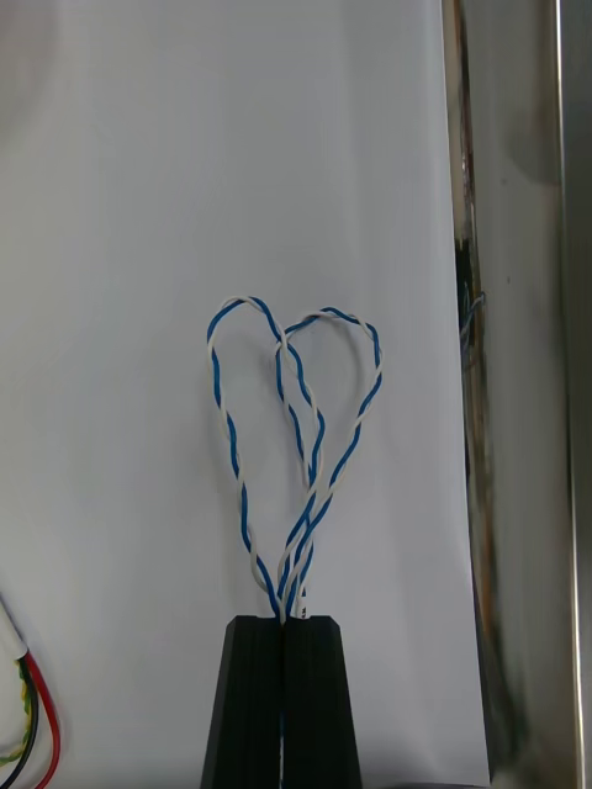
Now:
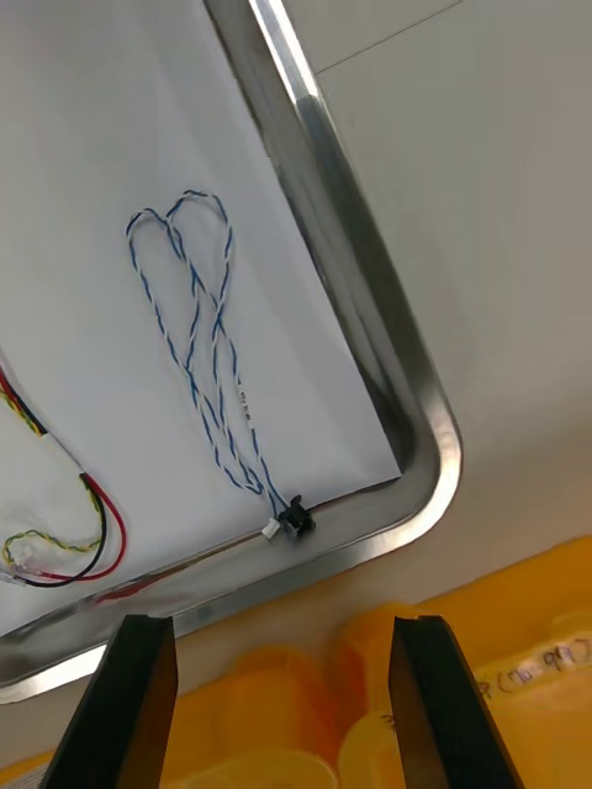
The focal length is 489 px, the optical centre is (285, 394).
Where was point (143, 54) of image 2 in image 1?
[331, 90]
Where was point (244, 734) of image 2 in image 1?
out of view
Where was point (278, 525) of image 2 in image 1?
out of view
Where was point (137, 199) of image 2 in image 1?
[248, 289]
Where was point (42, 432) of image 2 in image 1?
out of view
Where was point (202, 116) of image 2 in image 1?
[386, 207]
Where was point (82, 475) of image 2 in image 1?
[22, 659]
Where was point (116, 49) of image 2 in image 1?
[294, 68]
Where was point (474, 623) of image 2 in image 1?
out of view
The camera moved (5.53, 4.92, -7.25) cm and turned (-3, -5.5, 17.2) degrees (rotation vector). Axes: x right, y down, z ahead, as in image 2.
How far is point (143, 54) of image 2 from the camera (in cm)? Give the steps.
Match in image 1: (331, 90)
Lens distortion: small
Corrected for the turn = (331, 90) rotated by (3, 5.5, -17.2) degrees = (280, 45)
Disparity in x = 280 - 143 = 137 px
Pixels from centre = 280 - 285 = -5 px
Depth = (focal length · move right - pixels from centre · move ahead) / disparity = (489 · 5.53 - (-5) · (-7.25)) / 137 = (2704.17 - 36.25) / 137 = 2667.92 / 137 = 19.5 cm
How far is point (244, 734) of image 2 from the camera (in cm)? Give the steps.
Match in image 1: out of view, so can't triangulate
Depth ≈ 20.0 cm
